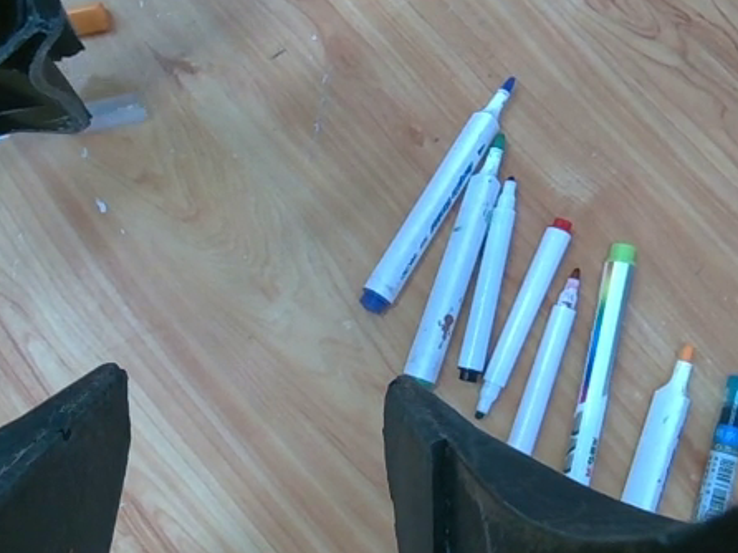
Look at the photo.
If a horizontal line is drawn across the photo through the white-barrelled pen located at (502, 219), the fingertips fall below it.
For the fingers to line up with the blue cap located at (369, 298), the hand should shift 1.6 inches right.
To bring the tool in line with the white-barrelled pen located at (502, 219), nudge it right.
